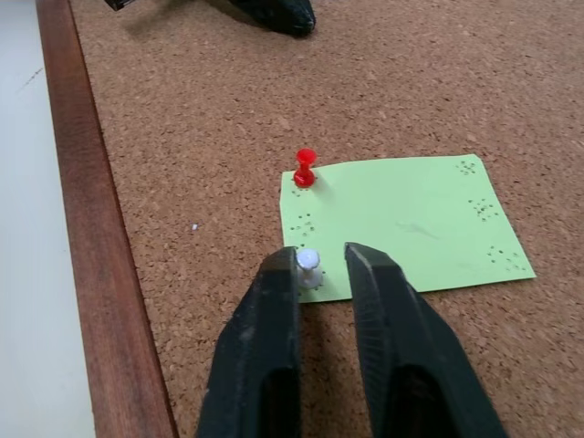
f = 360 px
What distance is the white pushpin @ (309, 265) from the camera at? Tell me briefly. Answer: The camera depth at the white pushpin @ (309, 265) is 9.4 cm.
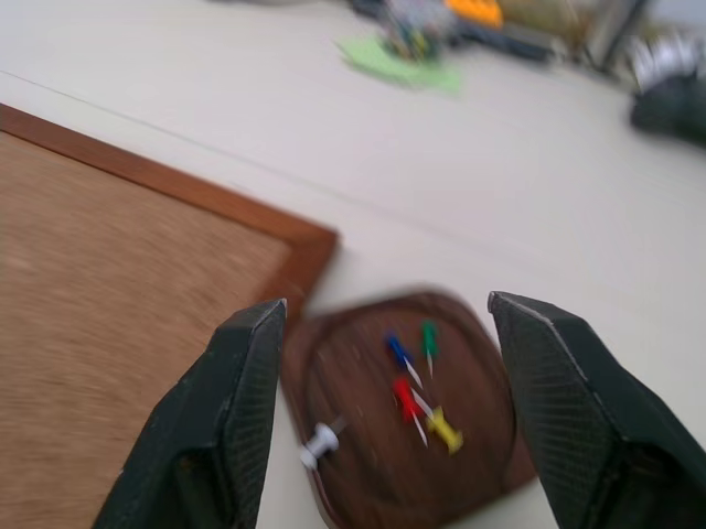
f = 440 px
What distance is pixel (307, 422) from the camera at? Tell me briefly. Answer: The camera depth at pixel (307, 422) is 15.6 cm.
